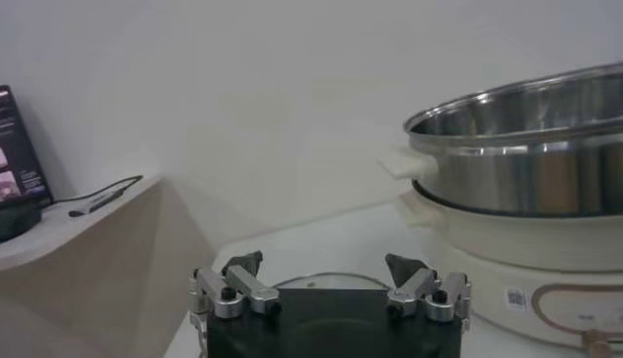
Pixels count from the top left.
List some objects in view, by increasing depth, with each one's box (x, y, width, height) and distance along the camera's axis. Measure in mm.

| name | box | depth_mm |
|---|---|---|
| stainless steel steamer pot | [402, 63, 221, 154] | 236 |
| white electric cooker | [401, 192, 222, 158] | 276 |
| black round object | [0, 203, 42, 39] | 484 |
| black framed display | [0, 86, 53, 124] | 678 |

